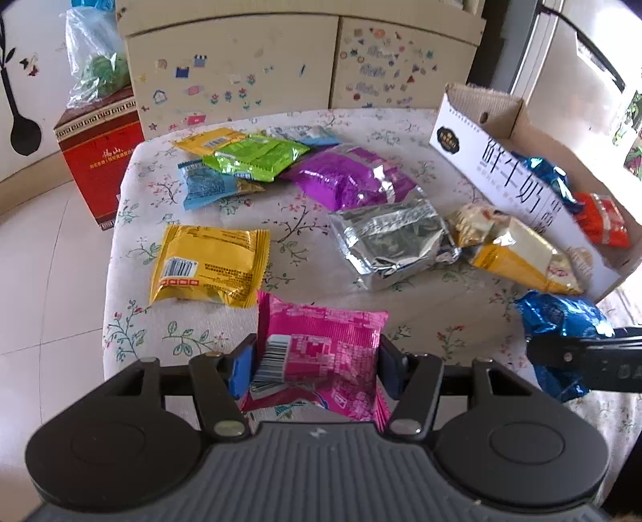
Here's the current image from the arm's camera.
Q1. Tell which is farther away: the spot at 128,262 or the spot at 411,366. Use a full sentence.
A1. Looking at the spot at 128,262 and the spot at 411,366, the one further back is the spot at 128,262.

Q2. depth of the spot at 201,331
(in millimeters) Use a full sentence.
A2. Along the camera's viewing axis, the spot at 201,331 is 176mm out.

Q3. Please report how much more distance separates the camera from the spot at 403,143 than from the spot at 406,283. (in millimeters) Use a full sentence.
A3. Along the optical axis, the spot at 403,143 is offset behind the spot at 406,283 by 130mm.

